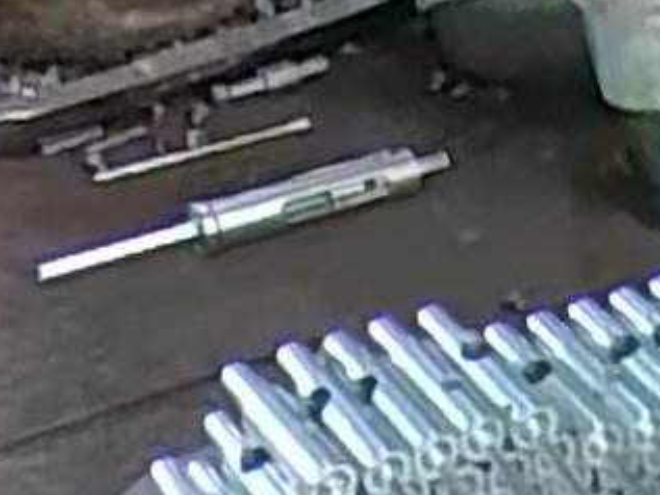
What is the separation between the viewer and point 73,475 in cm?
46.4

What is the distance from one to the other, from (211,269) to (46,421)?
0.294 feet

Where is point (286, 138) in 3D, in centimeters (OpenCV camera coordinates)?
(-1.7, -4.3, 63.2)

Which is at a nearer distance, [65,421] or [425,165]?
[65,421]

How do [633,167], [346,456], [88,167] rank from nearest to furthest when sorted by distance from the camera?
[346,456]
[633,167]
[88,167]

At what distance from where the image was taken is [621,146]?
1.862ft

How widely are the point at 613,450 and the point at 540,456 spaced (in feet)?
0.064

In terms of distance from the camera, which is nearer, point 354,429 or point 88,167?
point 354,429

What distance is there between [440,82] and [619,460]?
0.281 m

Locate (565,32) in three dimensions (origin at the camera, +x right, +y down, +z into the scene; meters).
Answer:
(0.089, -0.082, 0.595)

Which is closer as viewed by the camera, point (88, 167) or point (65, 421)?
point (65, 421)

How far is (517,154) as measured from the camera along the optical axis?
0.614m

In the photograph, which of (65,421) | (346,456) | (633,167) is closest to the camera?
(346,456)

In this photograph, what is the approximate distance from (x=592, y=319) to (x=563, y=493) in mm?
51

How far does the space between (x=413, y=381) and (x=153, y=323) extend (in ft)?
0.573

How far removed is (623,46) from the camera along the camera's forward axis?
0.478 m

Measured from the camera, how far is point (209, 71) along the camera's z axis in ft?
2.057

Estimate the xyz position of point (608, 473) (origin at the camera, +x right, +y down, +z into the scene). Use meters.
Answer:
(0.067, 0.054, 0.379)

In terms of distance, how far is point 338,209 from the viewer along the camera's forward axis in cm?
56.3

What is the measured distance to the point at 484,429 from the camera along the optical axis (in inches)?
14.15

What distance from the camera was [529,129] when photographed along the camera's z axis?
2.025 ft

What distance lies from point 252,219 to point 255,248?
0.033 feet

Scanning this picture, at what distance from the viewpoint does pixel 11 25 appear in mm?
631
